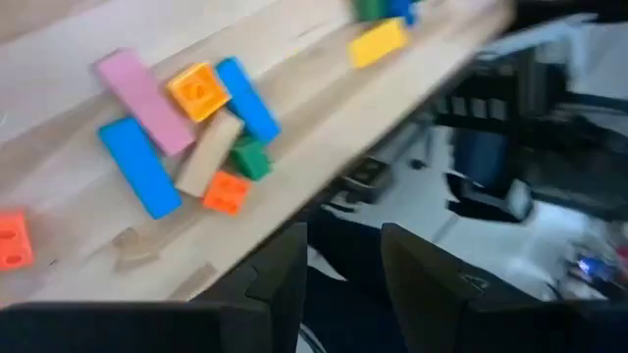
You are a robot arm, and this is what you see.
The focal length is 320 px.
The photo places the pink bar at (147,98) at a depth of twenty-two centimetres.
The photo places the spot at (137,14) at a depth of twenty-one centimetres.
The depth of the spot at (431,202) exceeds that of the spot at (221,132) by one hundred eighty-eight centimetres.
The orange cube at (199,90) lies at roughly twenty-three centimetres from the camera.
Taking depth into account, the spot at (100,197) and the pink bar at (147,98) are eight centimetres apart.
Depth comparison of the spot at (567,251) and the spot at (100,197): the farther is the spot at (567,251).
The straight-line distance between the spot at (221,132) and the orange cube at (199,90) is four centimetres.
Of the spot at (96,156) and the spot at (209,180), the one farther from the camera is the spot at (209,180).
